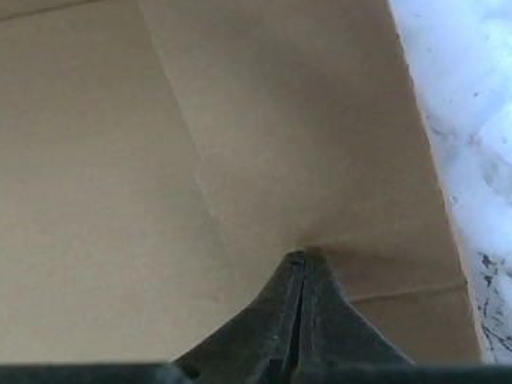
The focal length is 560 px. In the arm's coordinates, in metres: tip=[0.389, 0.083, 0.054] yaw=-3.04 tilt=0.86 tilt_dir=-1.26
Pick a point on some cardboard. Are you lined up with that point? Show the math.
Cardboard: pixel (46, 229)
Going straight down, the gripper lands at: (340, 249)
Error right in the image ~ -0.110 m
Error up in the image ~ 0.006 m
Image right, in the arm's axes = (cos(yaw), sin(yaw)) = (cos(-3.04), sin(-3.04)) = (-0.995, -0.101)
Image up, in the arm's axes = (-sin(yaw), cos(yaw)) = (0.101, -0.995)
Move = error right * image right + error up * image up = -0.110 * (-0.995, -0.101) + 0.006 * (0.101, -0.995) = (0.110, 0.005) m
Target = tip + move = (0.389, 0.083) + (0.110, 0.005) = (0.499, 0.088) m
Length of the move = sqrt(0.110**2 + 0.005**2) = 0.110 m
Lined up (within 0.02 m)? 0.110 >= 0.02, so no
